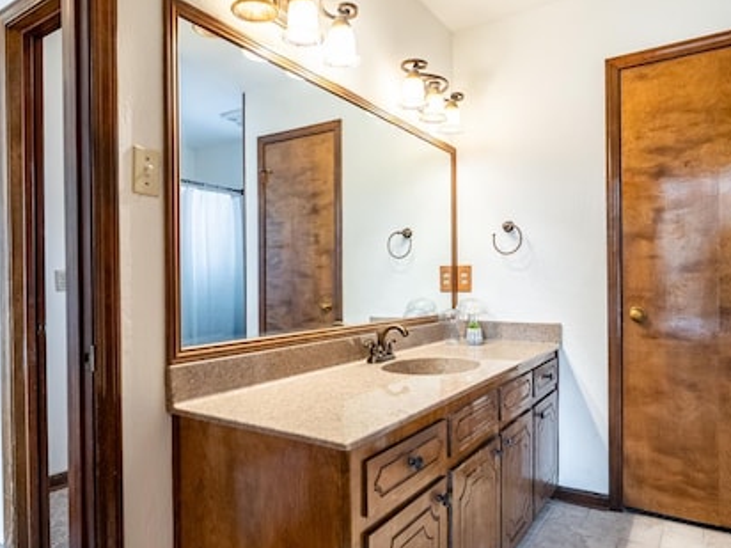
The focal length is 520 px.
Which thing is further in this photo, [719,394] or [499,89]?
[499,89]

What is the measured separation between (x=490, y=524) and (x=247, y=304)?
3.57ft

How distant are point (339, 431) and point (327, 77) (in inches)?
55.3

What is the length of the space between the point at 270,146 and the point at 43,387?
4.17ft

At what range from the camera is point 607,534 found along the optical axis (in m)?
2.17

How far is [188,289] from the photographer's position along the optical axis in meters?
1.44

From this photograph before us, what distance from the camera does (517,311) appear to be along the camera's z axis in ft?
8.79

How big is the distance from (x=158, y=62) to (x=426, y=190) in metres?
1.60

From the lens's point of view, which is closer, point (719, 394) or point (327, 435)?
point (327, 435)

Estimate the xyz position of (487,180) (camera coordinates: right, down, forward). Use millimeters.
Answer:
(654, -502, 2785)

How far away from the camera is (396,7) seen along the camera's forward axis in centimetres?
242

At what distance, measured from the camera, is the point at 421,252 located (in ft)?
8.63

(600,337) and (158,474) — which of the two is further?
(600,337)

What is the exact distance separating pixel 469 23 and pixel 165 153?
6.86ft

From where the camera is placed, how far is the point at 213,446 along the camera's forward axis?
1.28 meters

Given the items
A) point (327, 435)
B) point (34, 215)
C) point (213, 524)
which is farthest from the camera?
point (34, 215)

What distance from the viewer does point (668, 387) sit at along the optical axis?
2299 millimetres

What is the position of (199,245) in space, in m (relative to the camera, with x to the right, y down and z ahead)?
(-0.47, -0.08, 1.50)

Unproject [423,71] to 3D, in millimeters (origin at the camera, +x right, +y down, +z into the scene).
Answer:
(278, -966, 2510)

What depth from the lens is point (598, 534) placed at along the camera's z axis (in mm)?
2175

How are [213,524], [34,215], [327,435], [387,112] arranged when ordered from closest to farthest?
[327,435], [213,524], [34,215], [387,112]

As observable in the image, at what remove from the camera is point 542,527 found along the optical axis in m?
2.25

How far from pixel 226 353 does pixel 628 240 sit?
6.20ft
